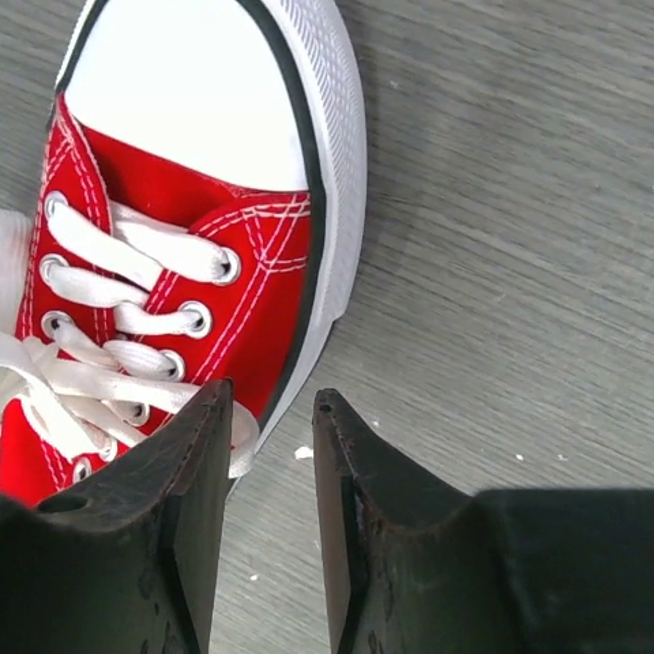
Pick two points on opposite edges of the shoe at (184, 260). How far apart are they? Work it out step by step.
Real size ≈ 8.3 cm
Opposite edges: (41, 195), (330, 327)
Apparent size = √((330 - 41)² + (327 - 195)²) = 318 px
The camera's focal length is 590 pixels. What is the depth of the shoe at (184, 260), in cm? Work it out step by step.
Depth = focal length × real size / apparent size = 590 × 8.3 / 318 = 15.4 cm
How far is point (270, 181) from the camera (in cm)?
13.6
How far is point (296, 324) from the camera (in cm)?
15.6
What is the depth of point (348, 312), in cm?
18.3
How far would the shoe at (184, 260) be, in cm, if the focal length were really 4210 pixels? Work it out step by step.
Depth = focal length × real size / apparent size = 4210 × 8.3 / 318 = 109.9 cm
